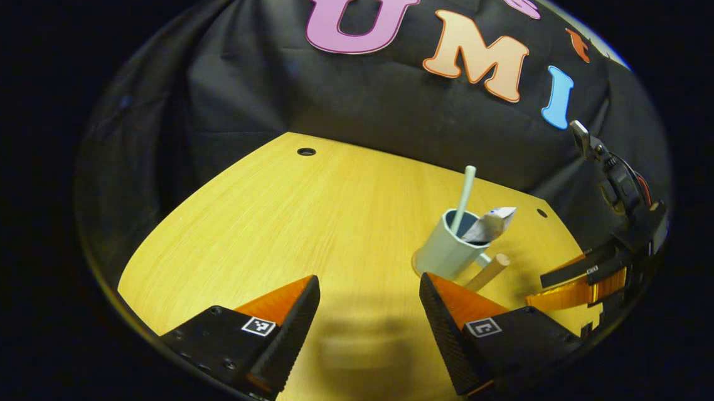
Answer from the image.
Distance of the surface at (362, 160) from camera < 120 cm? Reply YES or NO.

YES

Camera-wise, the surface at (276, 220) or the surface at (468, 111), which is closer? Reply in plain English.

Between the surface at (276, 220) and the surface at (468, 111), the lens is nearest to the surface at (276, 220).

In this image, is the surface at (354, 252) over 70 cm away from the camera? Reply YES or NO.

NO

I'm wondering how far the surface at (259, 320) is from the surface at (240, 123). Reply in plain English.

Between the surface at (240, 123) and the surface at (259, 320), the distance is 72.7 cm.

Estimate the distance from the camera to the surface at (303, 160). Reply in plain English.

Relative to the camera, the surface at (303, 160) sits at a depth of 50.1 cm.

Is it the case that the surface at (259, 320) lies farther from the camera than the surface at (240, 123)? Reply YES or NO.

NO

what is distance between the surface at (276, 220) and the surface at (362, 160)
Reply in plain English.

The segment joining the surface at (276, 220) and the surface at (362, 160) has a length of 33.6 cm.

